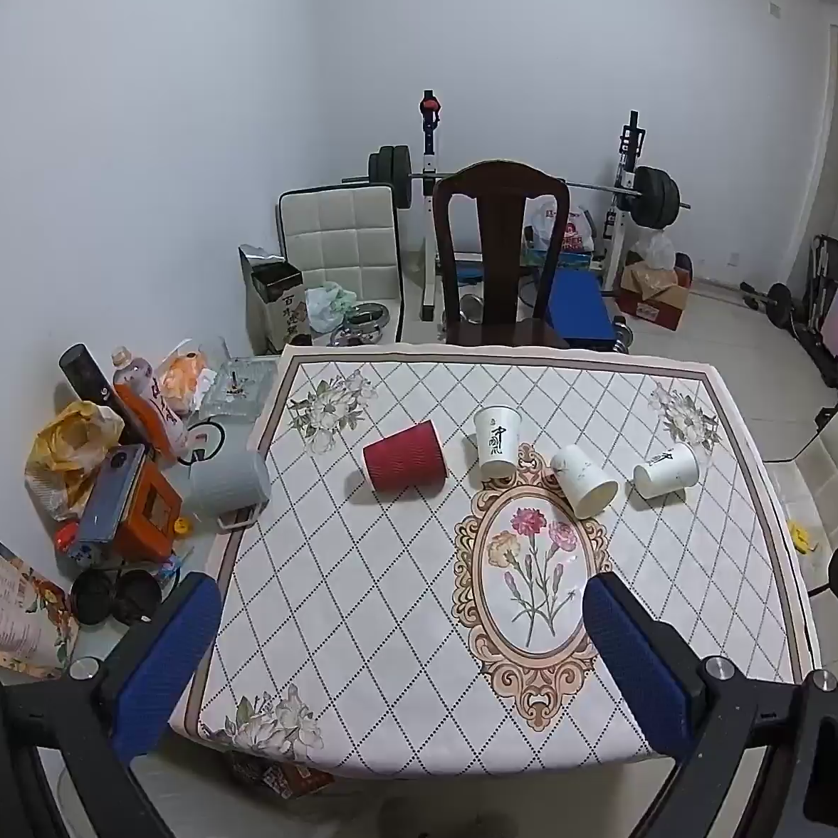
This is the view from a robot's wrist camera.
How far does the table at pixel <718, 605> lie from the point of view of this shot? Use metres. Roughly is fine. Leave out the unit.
0.46
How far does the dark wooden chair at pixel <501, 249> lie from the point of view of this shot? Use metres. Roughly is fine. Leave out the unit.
1.23
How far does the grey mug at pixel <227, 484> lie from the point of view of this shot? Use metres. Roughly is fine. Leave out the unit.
0.57
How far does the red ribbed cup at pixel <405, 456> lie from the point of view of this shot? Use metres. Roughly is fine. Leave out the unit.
0.58
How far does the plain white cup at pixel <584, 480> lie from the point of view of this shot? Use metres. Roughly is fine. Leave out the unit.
0.54
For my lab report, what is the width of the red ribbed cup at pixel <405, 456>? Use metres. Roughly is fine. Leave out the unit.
0.07
